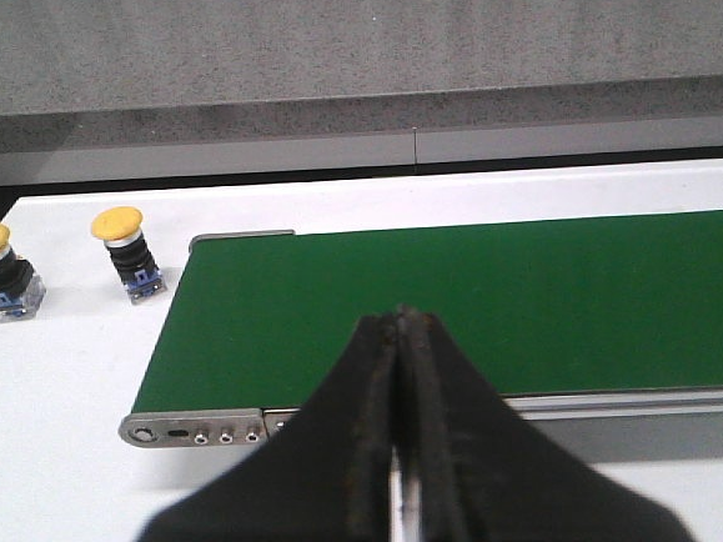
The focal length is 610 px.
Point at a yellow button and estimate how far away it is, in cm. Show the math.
Position in the image: (115, 224)
Edge pixels: (91, 226), (140, 221)
Span in pixels = √((140 − 91)² + (226 − 221)²) = 49 px
Real span ≈ 3.6 cm
Depth = focal length × real span / span in pixels = 610 × 3.6 / 49 = 44.8 cm
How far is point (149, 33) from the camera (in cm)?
71.8
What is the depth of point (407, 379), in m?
0.102
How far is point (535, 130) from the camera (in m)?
0.599
